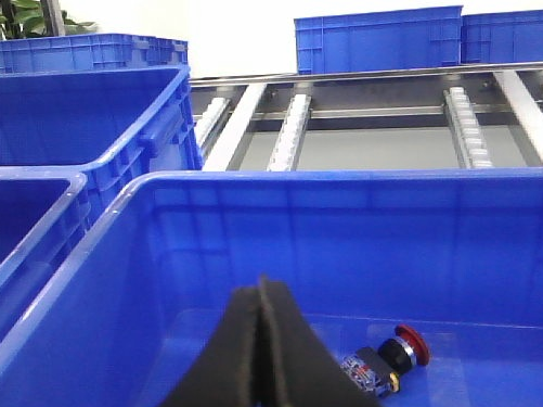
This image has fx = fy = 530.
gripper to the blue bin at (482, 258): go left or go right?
right

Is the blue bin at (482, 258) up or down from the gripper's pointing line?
down

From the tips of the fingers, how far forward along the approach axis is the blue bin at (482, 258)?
31.2 centimeters

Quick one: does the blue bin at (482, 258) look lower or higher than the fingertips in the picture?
higher

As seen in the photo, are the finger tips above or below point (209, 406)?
above

